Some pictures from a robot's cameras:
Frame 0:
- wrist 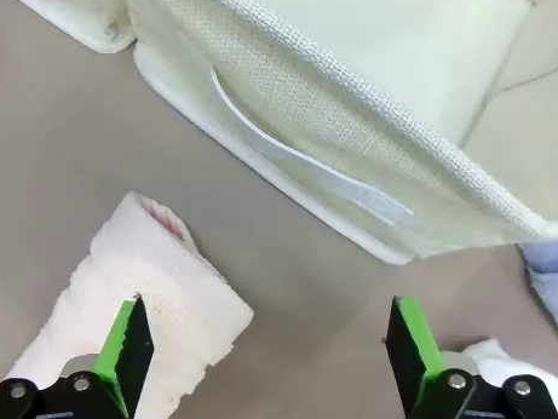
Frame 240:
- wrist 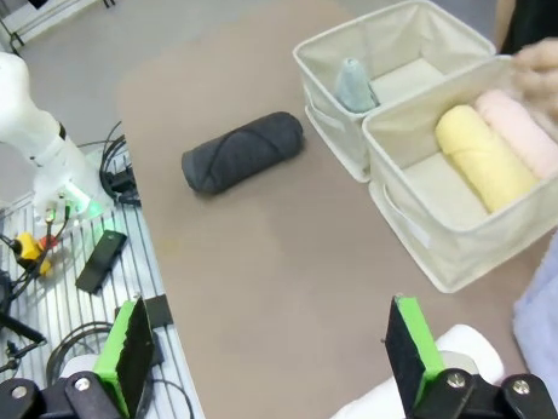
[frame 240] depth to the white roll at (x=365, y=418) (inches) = 17
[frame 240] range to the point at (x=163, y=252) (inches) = 28
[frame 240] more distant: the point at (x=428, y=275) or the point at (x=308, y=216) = point at (x=308, y=216)
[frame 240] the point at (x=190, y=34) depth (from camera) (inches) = 110
